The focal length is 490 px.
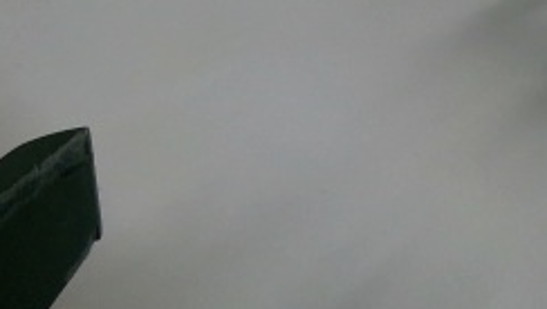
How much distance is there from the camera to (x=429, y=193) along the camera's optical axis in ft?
0.821

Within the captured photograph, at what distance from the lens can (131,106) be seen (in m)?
0.273

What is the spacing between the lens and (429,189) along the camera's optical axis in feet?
0.828

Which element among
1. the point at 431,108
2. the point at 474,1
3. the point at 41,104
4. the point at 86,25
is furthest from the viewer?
the point at 474,1

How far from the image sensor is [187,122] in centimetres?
26.9

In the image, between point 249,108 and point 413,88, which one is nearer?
point 249,108

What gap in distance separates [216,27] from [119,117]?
0.098 meters

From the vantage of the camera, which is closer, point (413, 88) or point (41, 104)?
point (41, 104)

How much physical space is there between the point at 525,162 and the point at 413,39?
0.117 metres

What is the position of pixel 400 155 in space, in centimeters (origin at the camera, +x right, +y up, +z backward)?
(6.9, 0.0, -26.5)

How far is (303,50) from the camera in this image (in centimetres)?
31.8

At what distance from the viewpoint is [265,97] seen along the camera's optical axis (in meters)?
0.287

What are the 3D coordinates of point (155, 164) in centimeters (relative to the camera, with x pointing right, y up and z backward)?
(-5.9, -0.5, -24.9)

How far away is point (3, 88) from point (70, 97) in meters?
0.038

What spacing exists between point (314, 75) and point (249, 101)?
4.8cm

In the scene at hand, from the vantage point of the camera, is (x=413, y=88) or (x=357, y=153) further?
(x=413, y=88)

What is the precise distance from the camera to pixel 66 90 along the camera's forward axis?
278 mm

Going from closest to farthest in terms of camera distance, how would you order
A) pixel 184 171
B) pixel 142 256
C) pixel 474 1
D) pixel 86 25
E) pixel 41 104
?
1. pixel 142 256
2. pixel 184 171
3. pixel 41 104
4. pixel 86 25
5. pixel 474 1

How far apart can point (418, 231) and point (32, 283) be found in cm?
19.6

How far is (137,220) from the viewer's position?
22.8 cm

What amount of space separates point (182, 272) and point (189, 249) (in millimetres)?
11

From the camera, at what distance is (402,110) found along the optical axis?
11.36 inches

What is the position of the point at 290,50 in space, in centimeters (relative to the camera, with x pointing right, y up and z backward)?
(1.1, 6.9, -31.7)
